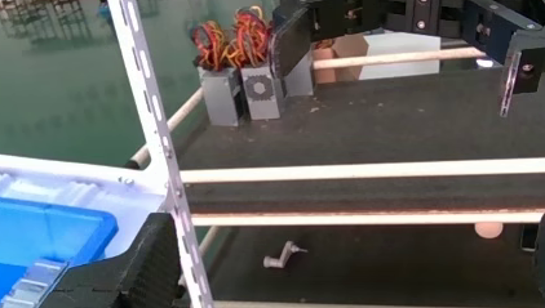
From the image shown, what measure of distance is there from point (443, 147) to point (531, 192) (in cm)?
24.0

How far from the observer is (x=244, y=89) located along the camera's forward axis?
64.47 inches

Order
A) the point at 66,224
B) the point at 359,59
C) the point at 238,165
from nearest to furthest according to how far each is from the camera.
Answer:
1. the point at 66,224
2. the point at 238,165
3. the point at 359,59

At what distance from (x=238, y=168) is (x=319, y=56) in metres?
0.600

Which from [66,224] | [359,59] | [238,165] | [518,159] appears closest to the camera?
[66,224]

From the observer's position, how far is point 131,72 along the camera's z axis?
636 mm

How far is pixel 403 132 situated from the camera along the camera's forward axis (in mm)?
1387

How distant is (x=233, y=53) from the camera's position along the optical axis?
5.315ft

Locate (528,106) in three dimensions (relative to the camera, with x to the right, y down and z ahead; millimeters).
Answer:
(670, -126, 1426)

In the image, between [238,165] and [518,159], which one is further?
[238,165]

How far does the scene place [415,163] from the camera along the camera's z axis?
44.31 inches

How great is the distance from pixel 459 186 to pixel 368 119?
38.8 cm

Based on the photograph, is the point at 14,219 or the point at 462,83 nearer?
the point at 14,219

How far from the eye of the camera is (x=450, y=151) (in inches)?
49.72

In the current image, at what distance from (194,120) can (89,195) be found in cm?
99.9

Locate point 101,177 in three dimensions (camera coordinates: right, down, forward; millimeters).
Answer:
(-210, 30, 718)

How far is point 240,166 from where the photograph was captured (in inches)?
53.74

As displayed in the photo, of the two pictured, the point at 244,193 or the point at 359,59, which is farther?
the point at 359,59

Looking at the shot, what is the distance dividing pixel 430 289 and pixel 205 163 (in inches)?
26.41

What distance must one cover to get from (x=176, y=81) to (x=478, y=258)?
9.429 ft

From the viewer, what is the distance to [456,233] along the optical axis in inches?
64.37

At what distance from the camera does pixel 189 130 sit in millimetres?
1630

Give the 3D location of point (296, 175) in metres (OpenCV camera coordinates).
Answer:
(0.053, 0.048, 1.207)
